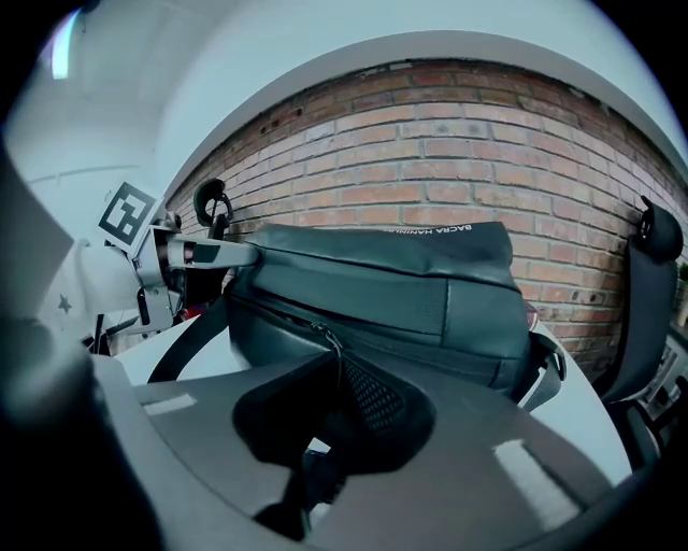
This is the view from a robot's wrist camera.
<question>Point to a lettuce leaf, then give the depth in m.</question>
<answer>Not visible.</answer>
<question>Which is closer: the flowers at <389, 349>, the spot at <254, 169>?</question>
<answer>No flowers in view.</answer>
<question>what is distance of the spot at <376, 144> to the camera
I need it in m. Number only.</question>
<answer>0.375</answer>
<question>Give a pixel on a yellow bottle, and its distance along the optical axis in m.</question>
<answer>Not found.</answer>
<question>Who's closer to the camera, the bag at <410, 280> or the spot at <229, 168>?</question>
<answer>bag at <410, 280></answer>
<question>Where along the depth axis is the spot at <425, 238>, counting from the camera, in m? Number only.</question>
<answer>0.116</answer>
